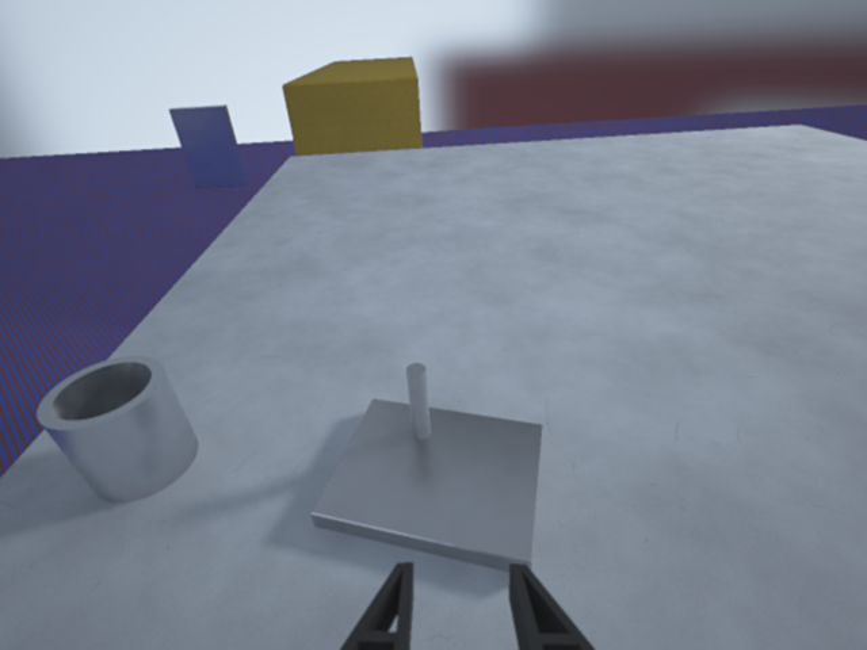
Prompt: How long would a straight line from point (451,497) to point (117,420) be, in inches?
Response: 5

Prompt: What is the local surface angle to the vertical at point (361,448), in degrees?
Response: 90

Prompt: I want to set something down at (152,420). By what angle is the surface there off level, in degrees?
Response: 90

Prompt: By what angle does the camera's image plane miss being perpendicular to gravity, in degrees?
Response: 56

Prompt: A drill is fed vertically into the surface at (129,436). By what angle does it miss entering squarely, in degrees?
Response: 90

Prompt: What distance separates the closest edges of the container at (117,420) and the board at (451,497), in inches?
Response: 3

